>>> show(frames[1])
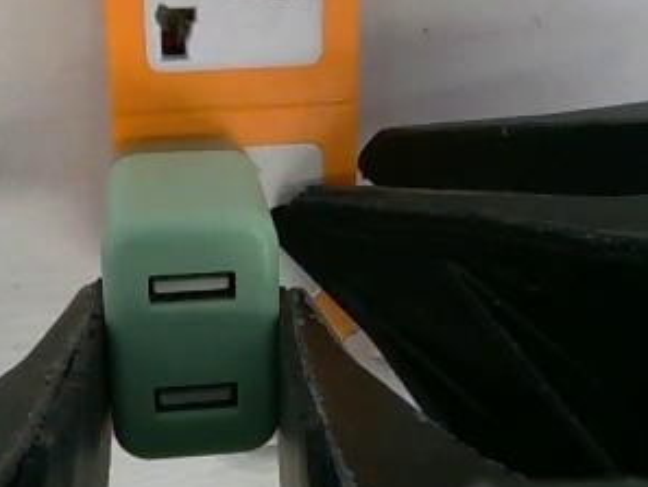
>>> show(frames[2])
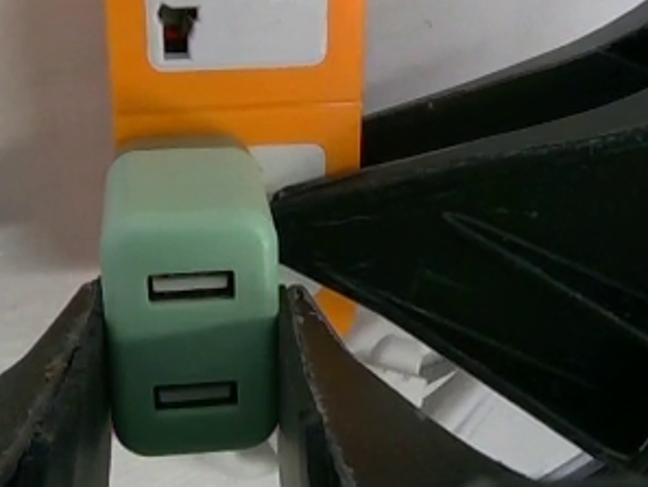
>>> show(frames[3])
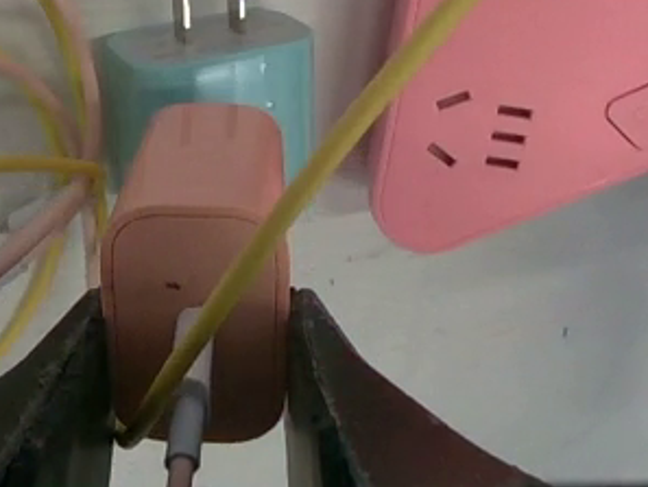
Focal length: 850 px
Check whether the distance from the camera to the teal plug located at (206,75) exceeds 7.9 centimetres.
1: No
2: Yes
2: Yes
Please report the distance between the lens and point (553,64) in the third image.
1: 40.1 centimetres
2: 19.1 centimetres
2: 19.1 centimetres
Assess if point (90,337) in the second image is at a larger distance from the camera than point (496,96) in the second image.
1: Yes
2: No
2: No
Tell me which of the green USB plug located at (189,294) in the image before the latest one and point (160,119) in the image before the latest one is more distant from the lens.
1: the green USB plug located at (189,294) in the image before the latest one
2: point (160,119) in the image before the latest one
2: point (160,119) in the image before the latest one
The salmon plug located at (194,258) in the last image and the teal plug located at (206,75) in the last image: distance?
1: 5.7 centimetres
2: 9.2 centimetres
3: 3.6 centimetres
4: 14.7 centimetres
1: 5.7 centimetres
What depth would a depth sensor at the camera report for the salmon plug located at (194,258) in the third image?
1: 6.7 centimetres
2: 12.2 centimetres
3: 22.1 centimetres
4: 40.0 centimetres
2: 12.2 centimetres
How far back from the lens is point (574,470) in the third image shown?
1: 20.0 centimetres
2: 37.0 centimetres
2: 37.0 centimetres
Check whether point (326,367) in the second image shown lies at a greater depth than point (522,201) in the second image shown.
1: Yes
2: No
2: No
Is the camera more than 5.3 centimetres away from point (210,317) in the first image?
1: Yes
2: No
1: Yes
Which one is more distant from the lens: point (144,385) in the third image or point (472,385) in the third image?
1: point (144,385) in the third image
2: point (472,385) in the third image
2: point (472,385) in the third image
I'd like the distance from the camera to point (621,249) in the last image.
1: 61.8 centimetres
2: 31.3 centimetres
2: 31.3 centimetres
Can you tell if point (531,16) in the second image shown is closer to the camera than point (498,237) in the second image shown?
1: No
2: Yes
1: No
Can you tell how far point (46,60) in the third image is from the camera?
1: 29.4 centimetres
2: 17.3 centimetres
2: 17.3 centimetres
